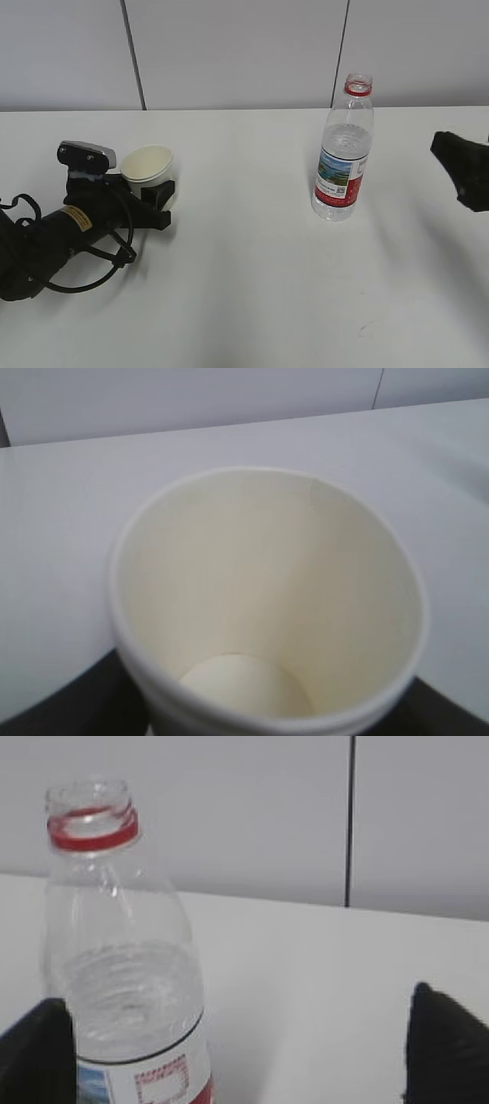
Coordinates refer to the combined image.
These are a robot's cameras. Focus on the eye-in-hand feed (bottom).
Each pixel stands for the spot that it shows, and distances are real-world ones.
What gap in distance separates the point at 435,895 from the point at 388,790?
0.104 meters

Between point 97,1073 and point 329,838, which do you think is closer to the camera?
point 97,1073

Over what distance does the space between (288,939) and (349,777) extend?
13.8 cm

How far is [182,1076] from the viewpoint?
274 millimetres

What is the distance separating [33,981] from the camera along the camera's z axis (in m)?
0.500

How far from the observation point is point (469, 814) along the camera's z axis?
0.512 metres

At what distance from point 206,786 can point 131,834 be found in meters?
0.331

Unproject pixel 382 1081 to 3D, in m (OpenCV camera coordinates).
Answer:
(0.083, 0.097, 0.400)

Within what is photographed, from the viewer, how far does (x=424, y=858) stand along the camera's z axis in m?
0.543

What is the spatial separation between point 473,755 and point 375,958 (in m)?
0.167

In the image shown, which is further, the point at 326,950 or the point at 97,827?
the point at 326,950

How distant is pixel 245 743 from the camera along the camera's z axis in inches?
20.50

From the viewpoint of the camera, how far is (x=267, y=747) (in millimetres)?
518

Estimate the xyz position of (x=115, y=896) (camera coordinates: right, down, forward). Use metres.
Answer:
(-0.046, -0.008, 0.237)

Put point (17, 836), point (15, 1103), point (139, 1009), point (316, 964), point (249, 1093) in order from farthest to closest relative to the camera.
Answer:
point (17, 836), point (316, 964), point (249, 1093), point (139, 1009), point (15, 1103)

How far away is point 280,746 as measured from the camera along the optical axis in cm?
51.5

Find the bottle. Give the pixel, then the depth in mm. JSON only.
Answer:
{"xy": [139, 1040], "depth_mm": 255}

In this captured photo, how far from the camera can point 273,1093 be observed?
39.6 centimetres
